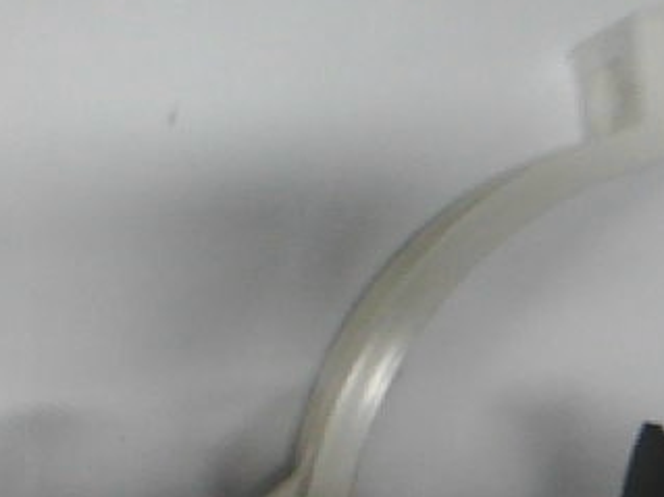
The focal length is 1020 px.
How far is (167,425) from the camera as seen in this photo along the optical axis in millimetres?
160

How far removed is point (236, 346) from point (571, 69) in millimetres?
72

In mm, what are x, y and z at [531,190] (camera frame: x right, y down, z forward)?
(32, -9, 167)

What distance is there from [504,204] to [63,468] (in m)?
0.082

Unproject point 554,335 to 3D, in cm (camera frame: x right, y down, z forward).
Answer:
(3.7, 1.5, 17.2)

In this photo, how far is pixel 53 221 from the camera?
0.158m

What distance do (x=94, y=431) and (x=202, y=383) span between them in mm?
18

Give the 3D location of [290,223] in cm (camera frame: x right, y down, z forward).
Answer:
(-0.7, -0.4, 16.5)

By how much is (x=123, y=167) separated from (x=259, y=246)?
25 millimetres

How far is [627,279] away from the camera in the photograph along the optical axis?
174 mm

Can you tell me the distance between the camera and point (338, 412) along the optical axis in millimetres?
163

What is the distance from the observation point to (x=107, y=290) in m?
0.160

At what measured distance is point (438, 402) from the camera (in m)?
0.168

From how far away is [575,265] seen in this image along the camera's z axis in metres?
0.173

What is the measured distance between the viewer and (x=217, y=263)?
0.163 m

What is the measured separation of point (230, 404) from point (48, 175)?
0.046 metres

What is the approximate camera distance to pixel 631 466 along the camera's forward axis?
112mm
